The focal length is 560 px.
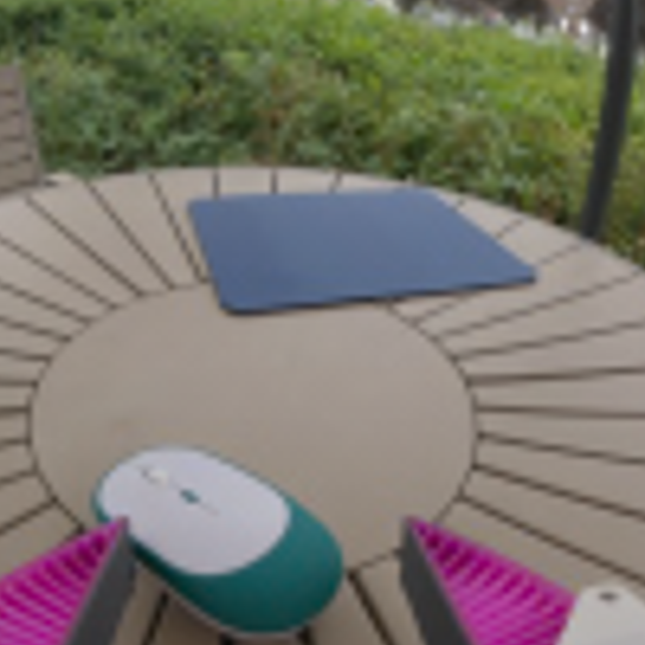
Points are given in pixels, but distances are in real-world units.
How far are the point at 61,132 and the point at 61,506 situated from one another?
2.34m

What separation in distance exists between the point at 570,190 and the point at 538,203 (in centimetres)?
10.1

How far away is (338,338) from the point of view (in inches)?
13.61

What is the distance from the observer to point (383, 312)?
1.234 feet

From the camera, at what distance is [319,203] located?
1.739 ft

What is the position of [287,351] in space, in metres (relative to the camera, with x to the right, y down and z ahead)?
(-0.021, 0.017, 0.331)

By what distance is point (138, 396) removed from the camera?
11.17 inches

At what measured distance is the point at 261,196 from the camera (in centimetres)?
53.7

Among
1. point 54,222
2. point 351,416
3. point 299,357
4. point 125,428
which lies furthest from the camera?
point 54,222

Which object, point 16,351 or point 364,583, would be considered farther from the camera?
point 16,351

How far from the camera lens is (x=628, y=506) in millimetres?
239

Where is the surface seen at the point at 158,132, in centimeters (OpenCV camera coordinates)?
(-63.1, -74.5, 205.1)

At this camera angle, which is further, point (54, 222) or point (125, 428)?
point (54, 222)

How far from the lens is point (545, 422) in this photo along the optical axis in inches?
11.47

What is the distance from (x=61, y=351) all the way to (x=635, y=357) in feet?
1.23

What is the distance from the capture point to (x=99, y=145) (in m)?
2.13

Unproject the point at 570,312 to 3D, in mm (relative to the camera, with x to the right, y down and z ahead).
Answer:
(188, -7, 397)

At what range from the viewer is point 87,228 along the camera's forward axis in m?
0.46

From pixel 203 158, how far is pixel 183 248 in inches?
67.26

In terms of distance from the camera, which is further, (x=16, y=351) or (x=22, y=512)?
(x=16, y=351)

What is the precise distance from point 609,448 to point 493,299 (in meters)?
0.16

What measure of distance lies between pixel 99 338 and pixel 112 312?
0.03 meters

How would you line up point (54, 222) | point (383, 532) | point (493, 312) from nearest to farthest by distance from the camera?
point (383, 532) → point (493, 312) → point (54, 222)
